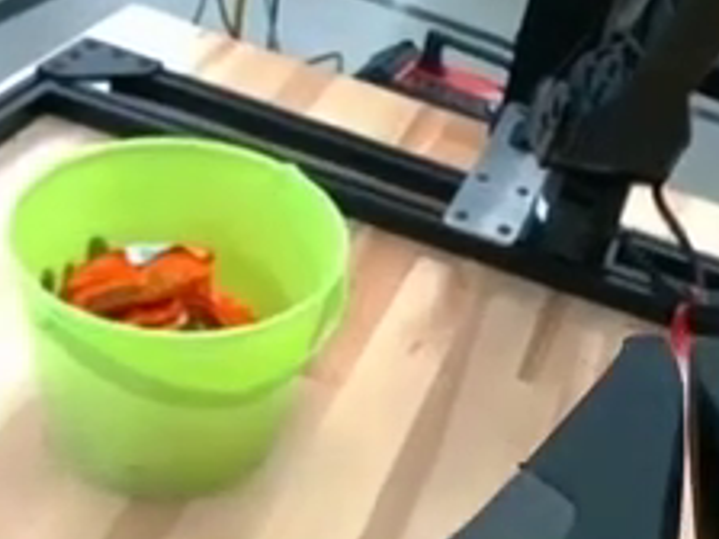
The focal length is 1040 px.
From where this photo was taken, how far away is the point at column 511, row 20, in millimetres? 3095 millimetres or so.
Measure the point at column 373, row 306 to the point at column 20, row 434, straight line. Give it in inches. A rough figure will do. Somewhere around 8 inches.
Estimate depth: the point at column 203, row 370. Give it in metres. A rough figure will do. It's 0.45 metres away.
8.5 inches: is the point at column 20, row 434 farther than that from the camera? Yes
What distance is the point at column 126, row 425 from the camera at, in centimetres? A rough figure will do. The camera is 48 centimetres from the point at column 126, row 425.
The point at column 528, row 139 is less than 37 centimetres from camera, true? No
